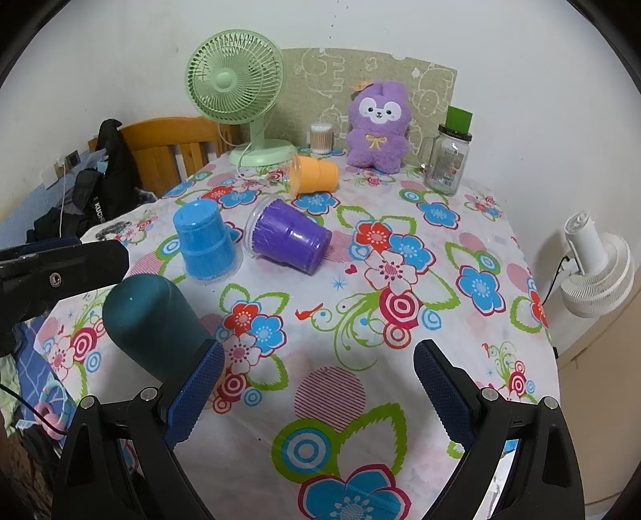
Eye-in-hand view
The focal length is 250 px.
Sorting detections by x descending, would the dark teal cup located at column 150, row 320 come after or before an object sitting exactly at the image centre?
=> after
Supposing the image were spun a quarter turn twice, would the fan located at column 234, row 75 lie to the right or left of the plush located at column 379, row 114?
=> right
For the plush located at column 379, row 114 to have a smaller x coordinate than the purple cup located at column 279, row 233, which way must the x-axis increase across the image: right or left?
=> left
Tap the dark teal cup located at column 150, row 320 on its right side, camera view. Does the dark teal cup located at column 150, row 320 end up closer or farther, relative to the purple cup located at column 279, row 233?
=> farther
Starting at the camera, which would the arm touch after the shorter straight move, the plush located at column 379, row 114 or the dark teal cup located at column 150, row 320?
=> the dark teal cup
